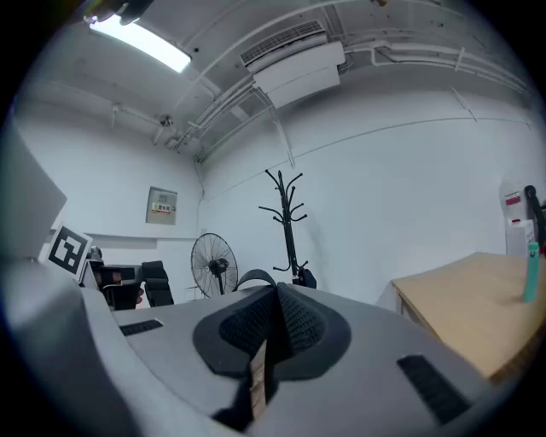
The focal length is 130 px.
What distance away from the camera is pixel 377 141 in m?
1.081

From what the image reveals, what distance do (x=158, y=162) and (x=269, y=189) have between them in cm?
218.0

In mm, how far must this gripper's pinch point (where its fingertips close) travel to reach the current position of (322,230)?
1274

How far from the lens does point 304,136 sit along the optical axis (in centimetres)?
153.5

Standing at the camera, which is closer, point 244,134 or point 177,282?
point 177,282

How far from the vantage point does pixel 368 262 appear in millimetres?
1012

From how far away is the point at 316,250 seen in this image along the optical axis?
1.272 m

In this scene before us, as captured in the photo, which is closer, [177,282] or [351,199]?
[351,199]

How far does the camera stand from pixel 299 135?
157.9 cm

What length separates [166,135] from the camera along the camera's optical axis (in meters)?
1.736

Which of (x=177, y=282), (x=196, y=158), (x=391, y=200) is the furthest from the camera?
(x=196, y=158)

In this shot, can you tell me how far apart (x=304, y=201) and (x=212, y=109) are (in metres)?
2.083

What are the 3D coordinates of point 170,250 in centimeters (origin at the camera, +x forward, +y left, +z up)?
(180.2, 174.7, -51.2)

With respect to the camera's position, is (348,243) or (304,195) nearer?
(348,243)

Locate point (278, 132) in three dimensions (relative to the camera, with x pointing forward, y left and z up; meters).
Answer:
(1.744, -0.062, 1.321)

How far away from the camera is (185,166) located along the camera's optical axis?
7.558 ft

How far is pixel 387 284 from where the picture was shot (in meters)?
0.890

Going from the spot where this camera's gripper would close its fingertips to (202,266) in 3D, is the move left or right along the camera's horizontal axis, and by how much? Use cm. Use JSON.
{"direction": "left", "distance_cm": 90.6}

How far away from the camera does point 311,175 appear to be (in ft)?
4.681

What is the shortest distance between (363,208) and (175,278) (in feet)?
9.242

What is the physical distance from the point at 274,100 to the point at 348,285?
95.92 inches

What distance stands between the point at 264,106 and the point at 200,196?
213.6 centimetres

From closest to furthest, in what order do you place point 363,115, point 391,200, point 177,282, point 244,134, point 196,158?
point 391,200 < point 363,115 < point 177,282 < point 244,134 < point 196,158

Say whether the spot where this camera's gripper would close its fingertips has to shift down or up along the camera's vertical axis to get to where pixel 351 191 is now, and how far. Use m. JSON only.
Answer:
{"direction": "up", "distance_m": 0.341}

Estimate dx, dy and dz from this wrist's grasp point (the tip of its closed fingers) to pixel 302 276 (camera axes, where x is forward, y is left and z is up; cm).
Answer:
(78.1, -21.0, -35.5)

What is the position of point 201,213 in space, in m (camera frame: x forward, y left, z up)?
(2.372, 1.440, 0.123)

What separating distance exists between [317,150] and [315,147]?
6.2 cm
